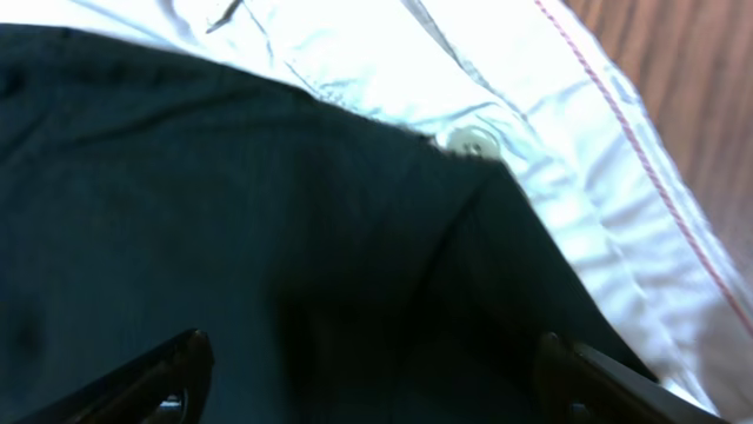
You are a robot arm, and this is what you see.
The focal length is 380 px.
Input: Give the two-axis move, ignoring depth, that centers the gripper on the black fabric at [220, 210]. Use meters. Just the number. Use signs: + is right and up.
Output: (-0.053, 0.016)
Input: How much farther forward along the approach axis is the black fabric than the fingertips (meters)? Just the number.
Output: 0.048
